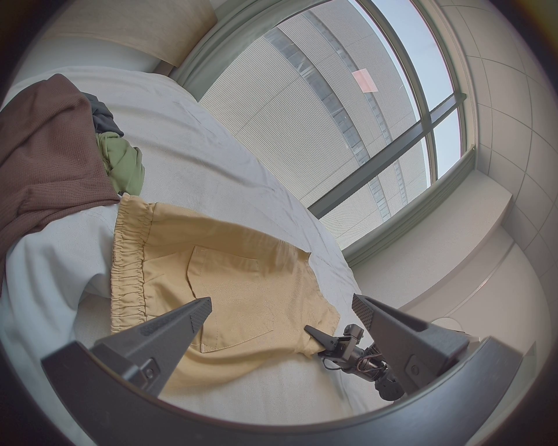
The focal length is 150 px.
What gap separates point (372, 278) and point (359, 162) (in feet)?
4.700

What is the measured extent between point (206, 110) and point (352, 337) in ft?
3.985

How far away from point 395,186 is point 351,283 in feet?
4.031

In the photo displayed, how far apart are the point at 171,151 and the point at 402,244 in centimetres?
236.0

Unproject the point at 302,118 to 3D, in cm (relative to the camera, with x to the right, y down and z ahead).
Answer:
(19.0, -80.3, 99.3)

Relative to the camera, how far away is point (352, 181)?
1322 mm

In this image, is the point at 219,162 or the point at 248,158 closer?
the point at 219,162

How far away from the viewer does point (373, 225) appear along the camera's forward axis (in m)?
1.670

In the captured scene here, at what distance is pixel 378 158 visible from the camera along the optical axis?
1215 millimetres

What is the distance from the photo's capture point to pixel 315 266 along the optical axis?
57.0cm

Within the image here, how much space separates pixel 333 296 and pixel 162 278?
0.571m

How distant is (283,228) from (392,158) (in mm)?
1362

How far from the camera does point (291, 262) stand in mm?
358

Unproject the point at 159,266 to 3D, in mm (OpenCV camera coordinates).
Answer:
(-111, 41, 116)

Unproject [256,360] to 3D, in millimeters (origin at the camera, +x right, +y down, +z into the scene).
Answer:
(-27, 170, 145)

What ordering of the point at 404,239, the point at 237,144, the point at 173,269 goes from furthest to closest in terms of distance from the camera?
the point at 404,239 → the point at 237,144 → the point at 173,269

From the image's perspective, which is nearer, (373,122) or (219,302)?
(219,302)

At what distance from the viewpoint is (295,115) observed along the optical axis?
97.6 centimetres

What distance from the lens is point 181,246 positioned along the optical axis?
0.141 m

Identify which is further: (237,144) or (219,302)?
(237,144)

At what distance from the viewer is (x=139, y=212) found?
0.317 feet

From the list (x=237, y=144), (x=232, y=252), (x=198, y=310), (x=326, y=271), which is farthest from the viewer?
(x=237, y=144)

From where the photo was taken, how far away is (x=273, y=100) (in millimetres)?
888
